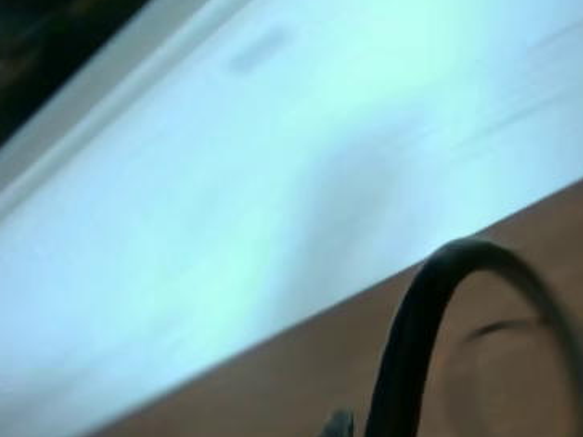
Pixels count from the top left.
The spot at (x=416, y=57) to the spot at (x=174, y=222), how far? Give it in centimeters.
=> Roughly 28.2 centimeters in a straight line.
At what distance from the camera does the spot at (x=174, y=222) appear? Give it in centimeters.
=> Looks like 54.0 centimeters.
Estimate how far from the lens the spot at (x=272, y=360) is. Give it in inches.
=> Estimated at 27.8 inches.
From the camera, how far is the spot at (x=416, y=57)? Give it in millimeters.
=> Around 422 millimeters.
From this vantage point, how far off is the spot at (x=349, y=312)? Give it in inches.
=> About 25.8 inches from the camera.
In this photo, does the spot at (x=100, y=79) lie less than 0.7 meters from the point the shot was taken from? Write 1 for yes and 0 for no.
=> 1
